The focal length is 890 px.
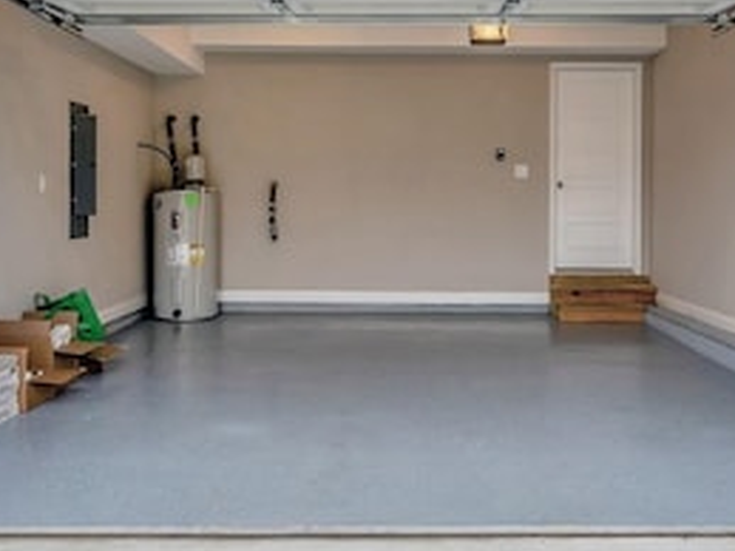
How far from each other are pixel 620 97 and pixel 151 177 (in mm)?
4851

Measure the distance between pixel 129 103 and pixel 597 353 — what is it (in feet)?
15.8

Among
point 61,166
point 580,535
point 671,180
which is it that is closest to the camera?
point 580,535

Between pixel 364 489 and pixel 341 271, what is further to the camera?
pixel 341 271

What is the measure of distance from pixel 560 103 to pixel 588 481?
5.92 metres

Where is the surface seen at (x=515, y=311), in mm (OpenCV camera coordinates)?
(1534, 349, 9132)

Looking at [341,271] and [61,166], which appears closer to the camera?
[61,166]

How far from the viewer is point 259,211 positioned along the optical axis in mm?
9257

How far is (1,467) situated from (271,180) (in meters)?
5.48

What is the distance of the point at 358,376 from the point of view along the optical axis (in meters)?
6.12

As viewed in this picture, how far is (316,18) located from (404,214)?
4.00 metres

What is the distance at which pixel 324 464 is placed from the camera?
407cm

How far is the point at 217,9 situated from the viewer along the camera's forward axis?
16.9 ft

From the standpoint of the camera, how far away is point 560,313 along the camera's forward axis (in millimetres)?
8644

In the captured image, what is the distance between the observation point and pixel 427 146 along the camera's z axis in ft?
29.9

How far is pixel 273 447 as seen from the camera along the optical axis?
172 inches

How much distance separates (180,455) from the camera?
13.8ft

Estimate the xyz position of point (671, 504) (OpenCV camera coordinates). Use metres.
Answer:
(1.19, 0.88, 3.47)

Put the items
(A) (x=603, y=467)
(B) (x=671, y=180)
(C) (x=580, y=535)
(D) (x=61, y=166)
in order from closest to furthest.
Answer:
(C) (x=580, y=535), (A) (x=603, y=467), (D) (x=61, y=166), (B) (x=671, y=180)

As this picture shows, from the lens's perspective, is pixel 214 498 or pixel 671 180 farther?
pixel 671 180

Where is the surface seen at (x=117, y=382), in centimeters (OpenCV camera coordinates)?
(-161, 67, 591)

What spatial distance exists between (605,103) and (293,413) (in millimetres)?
5439

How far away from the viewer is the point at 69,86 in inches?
268
